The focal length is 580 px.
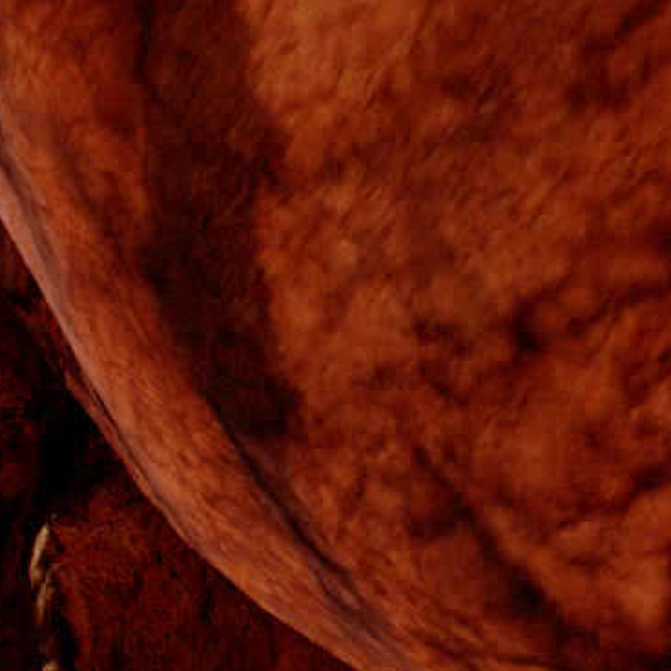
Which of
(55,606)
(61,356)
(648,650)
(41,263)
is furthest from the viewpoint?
(55,606)

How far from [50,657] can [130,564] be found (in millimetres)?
1773

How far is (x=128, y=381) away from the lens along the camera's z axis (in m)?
3.57

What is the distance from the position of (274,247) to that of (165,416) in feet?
4.67

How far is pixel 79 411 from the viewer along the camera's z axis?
14133 millimetres

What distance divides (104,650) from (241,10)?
9.76 meters

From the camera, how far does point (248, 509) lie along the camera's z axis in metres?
3.27

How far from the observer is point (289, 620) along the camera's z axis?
480 centimetres

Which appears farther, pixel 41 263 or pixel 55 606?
pixel 55 606

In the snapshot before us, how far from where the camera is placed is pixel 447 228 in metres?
2.33

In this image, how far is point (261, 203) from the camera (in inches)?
98.3

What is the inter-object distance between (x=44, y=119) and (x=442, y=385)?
238 centimetres

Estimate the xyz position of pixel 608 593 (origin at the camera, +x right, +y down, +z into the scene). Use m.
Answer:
(0.96, 0.91, 1.99)

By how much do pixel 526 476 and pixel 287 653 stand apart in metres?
8.13

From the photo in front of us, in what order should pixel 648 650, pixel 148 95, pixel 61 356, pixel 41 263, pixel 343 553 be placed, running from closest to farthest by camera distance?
1. pixel 648 650
2. pixel 148 95
3. pixel 343 553
4. pixel 41 263
5. pixel 61 356

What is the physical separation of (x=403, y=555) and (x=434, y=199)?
1465 millimetres

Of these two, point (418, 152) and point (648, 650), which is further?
point (418, 152)

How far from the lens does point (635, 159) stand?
1997 mm

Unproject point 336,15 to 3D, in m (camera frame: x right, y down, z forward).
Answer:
(0.00, -1.26, 2.41)

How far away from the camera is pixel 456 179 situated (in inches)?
92.5

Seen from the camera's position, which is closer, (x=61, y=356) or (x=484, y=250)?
(x=484, y=250)

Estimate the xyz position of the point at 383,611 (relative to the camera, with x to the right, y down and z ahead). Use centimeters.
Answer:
(24, 139, 282)

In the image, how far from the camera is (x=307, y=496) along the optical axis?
8.65 ft
